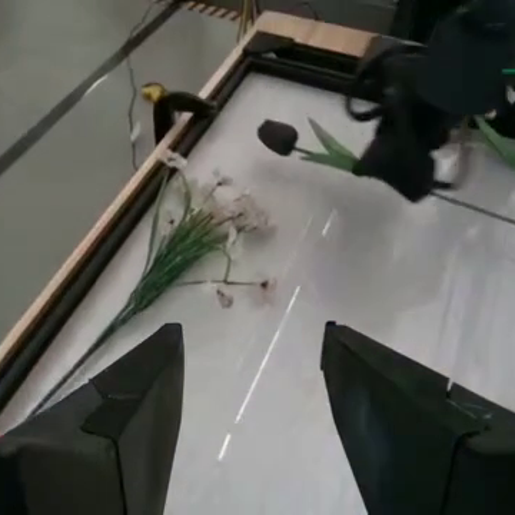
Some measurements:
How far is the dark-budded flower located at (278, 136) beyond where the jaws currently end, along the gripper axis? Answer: Approx. 43.4 cm.
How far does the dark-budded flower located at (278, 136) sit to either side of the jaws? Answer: Right: 5.9 cm.
